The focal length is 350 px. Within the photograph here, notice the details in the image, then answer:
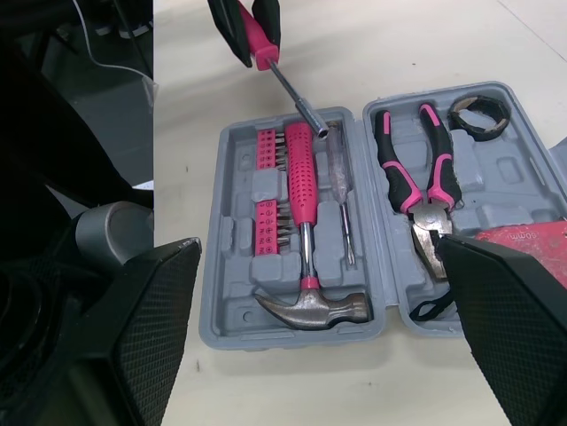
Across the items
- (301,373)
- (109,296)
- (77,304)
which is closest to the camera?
(109,296)

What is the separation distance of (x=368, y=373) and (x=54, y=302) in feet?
0.891

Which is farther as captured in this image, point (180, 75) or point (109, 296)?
point (180, 75)

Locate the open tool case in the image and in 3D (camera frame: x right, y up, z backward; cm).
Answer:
(293, 333), at (0.5, -7.8, -22.5)

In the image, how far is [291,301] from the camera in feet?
0.804

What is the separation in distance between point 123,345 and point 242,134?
0.959ft

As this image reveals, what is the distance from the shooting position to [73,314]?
0.311m

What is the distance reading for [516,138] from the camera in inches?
11.01

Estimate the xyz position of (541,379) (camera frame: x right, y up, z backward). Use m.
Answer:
(0.046, -0.030, -0.061)

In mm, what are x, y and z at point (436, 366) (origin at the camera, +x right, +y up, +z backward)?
(95, -96, -216)

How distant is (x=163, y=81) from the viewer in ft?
1.410

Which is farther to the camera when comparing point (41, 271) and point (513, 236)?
point (41, 271)

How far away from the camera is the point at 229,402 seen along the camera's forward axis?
0.225m

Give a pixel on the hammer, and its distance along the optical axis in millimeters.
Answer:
(306, 266), 247 millimeters

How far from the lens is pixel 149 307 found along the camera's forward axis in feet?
0.214

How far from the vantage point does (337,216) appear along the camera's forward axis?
0.863 ft

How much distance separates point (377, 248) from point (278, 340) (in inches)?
3.64

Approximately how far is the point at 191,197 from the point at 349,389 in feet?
0.679

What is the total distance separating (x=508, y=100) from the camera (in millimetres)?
295
